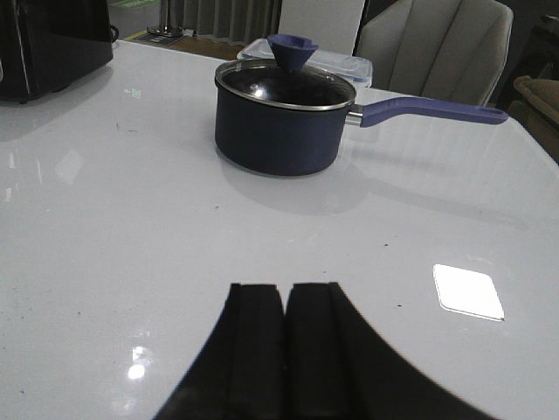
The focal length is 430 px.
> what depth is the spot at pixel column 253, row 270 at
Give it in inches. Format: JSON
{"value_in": 14.4}
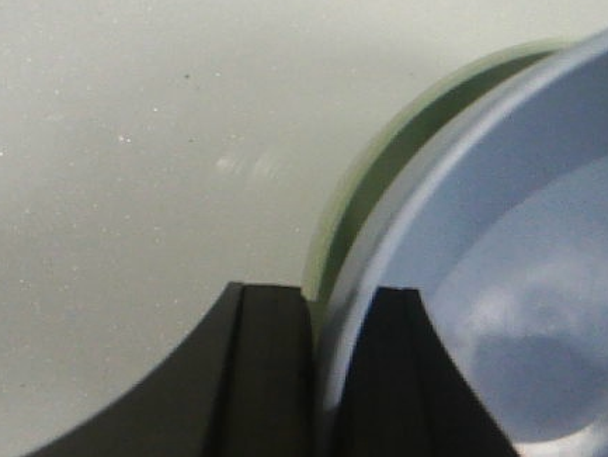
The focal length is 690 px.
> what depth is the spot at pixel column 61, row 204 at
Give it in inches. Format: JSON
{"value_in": 7.3}
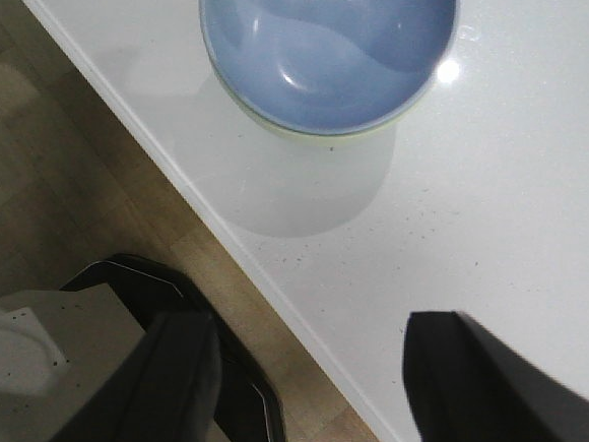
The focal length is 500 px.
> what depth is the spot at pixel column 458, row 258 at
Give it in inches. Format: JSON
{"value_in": 12.0}
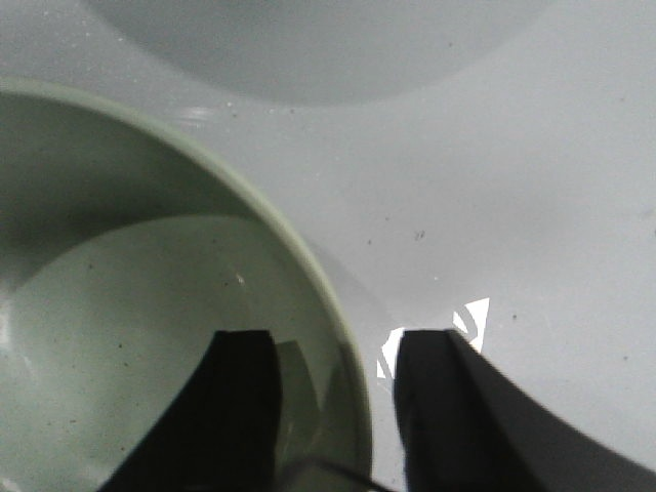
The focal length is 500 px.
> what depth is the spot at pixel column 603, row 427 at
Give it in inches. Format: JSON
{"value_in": 6.2}
